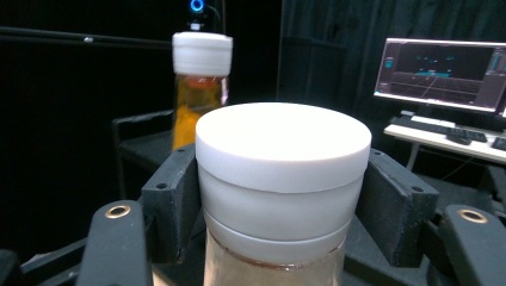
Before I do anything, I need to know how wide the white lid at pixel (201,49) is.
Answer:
It measures about 0.052 m.
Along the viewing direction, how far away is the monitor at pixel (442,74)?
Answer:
I'd estimate 1.388 m.
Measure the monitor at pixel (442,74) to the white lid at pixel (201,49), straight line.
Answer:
Somewhere around 1.603 m.
